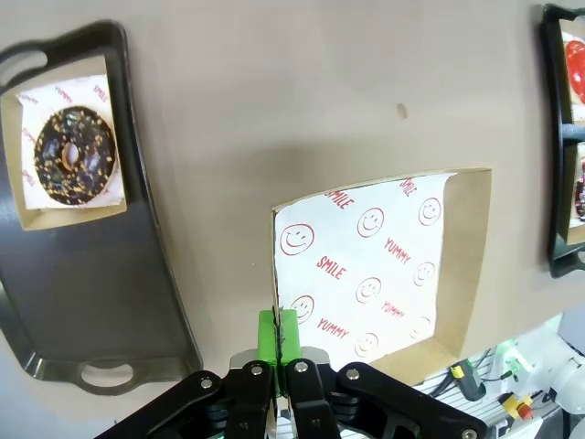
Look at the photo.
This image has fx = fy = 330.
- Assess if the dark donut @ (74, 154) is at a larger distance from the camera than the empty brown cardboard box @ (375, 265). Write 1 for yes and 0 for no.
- 1
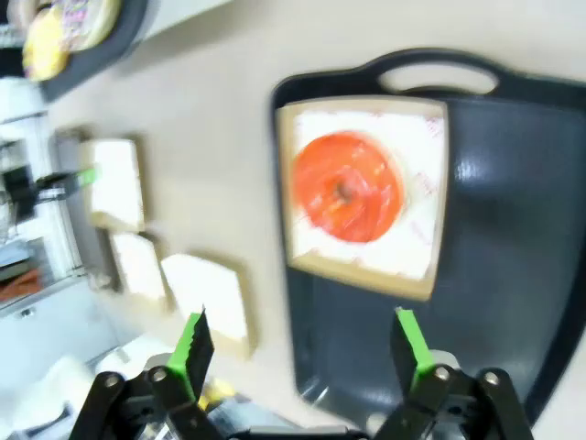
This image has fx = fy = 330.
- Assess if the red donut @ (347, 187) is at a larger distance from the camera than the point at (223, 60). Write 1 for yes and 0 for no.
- 0
